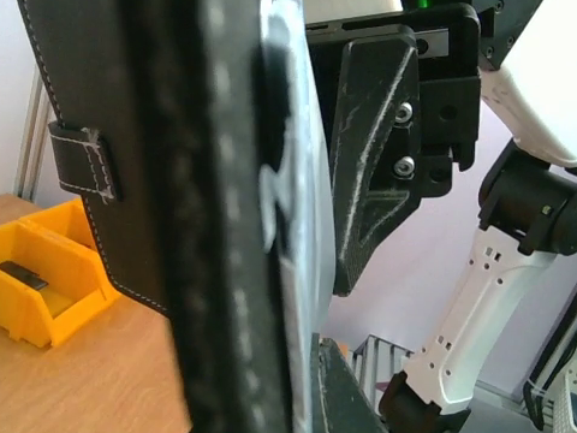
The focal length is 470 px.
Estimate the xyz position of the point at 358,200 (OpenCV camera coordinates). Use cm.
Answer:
(1.8, -0.4, 12.1)

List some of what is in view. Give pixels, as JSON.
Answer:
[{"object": "yellow bin", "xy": [25, 285]}]

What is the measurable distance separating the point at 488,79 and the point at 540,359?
668 mm

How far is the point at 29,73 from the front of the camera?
0.83 meters

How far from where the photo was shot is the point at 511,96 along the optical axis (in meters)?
0.32

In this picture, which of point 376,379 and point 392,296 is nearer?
point 376,379

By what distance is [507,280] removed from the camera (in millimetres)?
440

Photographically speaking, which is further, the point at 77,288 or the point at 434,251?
the point at 434,251

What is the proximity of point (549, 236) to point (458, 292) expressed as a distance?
0.354 ft

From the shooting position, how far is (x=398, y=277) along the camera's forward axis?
0.83 m

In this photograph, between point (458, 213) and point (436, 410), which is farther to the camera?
point (458, 213)

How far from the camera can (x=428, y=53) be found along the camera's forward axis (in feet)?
0.54

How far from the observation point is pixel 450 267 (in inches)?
31.87

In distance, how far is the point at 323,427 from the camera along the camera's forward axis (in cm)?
6.2

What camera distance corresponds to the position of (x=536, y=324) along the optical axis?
79.7 cm

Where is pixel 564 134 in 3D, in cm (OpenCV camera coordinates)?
(21.3, -6.4, 35.9)

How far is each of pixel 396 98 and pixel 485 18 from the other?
0.485 feet

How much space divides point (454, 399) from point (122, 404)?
0.37 metres
